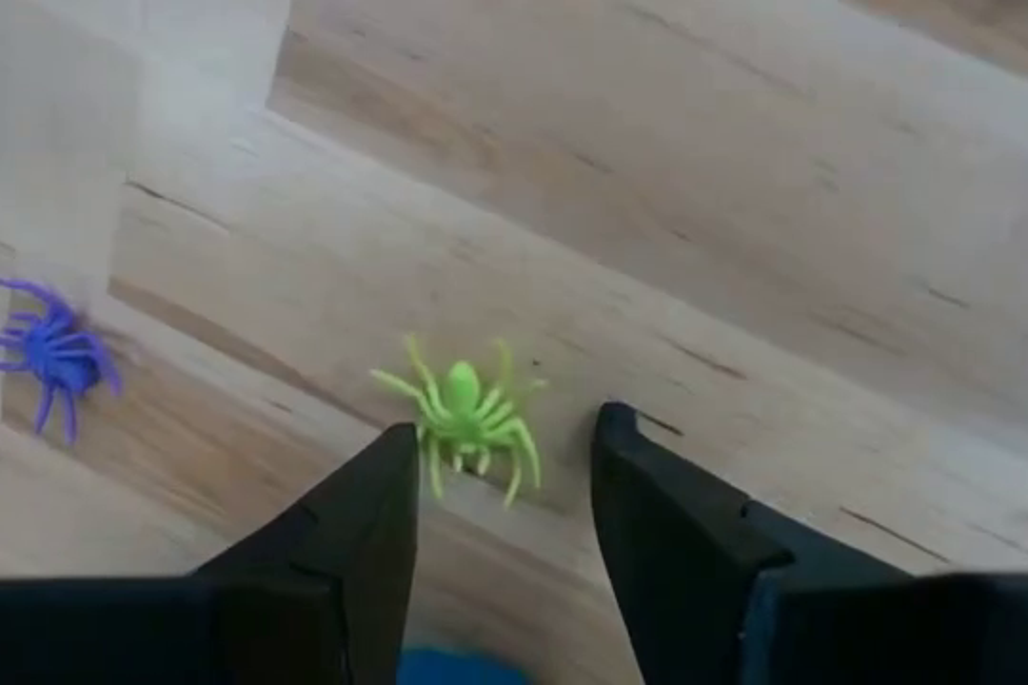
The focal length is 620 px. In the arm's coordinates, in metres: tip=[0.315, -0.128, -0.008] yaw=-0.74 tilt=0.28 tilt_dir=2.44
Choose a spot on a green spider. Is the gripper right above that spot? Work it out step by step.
Green spider: at (465, 413)
Where the gripper would land: (513, 446)
Gap right in the image ~ -0.009 m
Gap up in the image ~ 0.007 m
Image right, in the arm's axes = (cos(yaw), sin(yaw)) = (cos(-0.74), sin(-0.74)) = (0.738, -0.674)
Image up, in the arm's axes = (-sin(yaw), cos(yaw)) = (0.674, 0.738)
Move = gap right * image right + gap up * image up = -0.009 * (0.738, -0.674) + 0.007 * (0.674, 0.738) = (-0.002, 0.011) m
Target = tip + move = (0.315, -0.128) + (-0.002, 0.011) = (0.313, -0.117) m
Length of the move = sqrt((-0.002)**2 + 0.011**2) = 0.011 m
Lined up (within 0.02 m)? 0.011 < 0.02, so yes
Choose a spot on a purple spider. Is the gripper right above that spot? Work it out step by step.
Purple spider: at (44, 351)
Where the gripper would land: (513, 446)
Gap right in the image ~ -0.095 m
Gap up in the image ~ 0.009 m
Image right, in the arm's axes = (cos(yaw), sin(yaw)) = (cos(-0.74), sin(-0.74)) = (0.738, -0.674)
Image up, in the arm's axes = (-sin(yaw), cos(yaw)) = (0.674, 0.738)
Move = gap right * image right + gap up * image up = -0.095 * (0.738, -0.674) + 0.009 * (0.674, 0.738) = (-0.064, 0.071) m
Target = tip + move = (0.315, -0.128) + (-0.064, 0.071) = (0.251, -0.057) m
Length of the move = sqrt((-0.064)**2 + 0.071**2) = 0.096 m
Lined up (within 0.02 m)? 0.096 >= 0.02, so no
